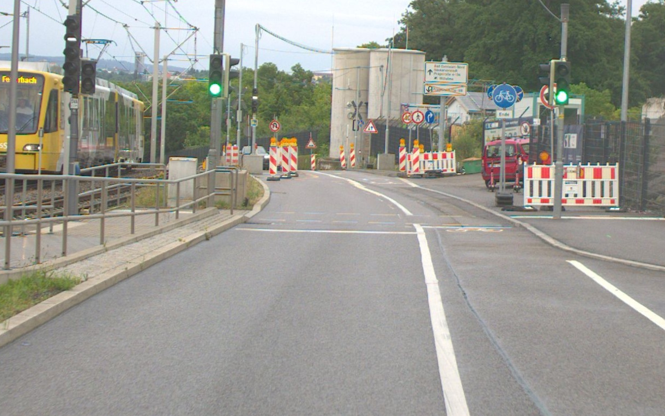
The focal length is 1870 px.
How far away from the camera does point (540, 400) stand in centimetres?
1091

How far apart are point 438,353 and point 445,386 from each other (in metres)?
1.77

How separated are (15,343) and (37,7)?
51.3 ft

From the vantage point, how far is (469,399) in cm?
1097

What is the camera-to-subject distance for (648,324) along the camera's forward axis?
51.3 ft

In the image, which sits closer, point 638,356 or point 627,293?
point 638,356

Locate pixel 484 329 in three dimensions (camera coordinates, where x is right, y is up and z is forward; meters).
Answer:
(1.22, -0.96, 15.02)

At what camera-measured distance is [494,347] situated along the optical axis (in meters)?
13.5

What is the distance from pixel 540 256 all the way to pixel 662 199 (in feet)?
53.6

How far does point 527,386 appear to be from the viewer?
1152cm

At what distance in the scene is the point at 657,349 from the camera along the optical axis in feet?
44.8

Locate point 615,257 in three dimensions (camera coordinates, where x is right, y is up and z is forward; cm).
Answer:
(368, -63, 2430)

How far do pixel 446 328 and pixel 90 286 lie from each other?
4044 millimetres

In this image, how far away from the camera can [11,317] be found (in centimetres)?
1449

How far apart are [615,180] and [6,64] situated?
3039 cm

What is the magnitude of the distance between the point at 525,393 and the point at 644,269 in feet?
37.9

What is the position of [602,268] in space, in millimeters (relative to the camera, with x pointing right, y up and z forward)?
(3261, -725, 22549)

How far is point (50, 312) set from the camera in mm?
15038

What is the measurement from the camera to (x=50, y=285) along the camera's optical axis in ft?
56.0
